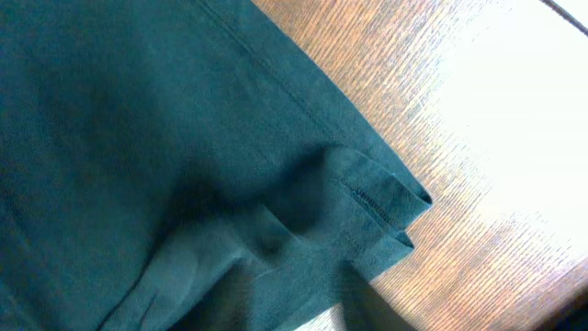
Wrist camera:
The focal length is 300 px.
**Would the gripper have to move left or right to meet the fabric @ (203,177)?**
left

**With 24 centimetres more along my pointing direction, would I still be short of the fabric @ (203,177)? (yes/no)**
no

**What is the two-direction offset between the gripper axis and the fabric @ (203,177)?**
6.5 centimetres left / 2.8 centimetres down

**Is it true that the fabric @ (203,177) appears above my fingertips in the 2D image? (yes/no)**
yes

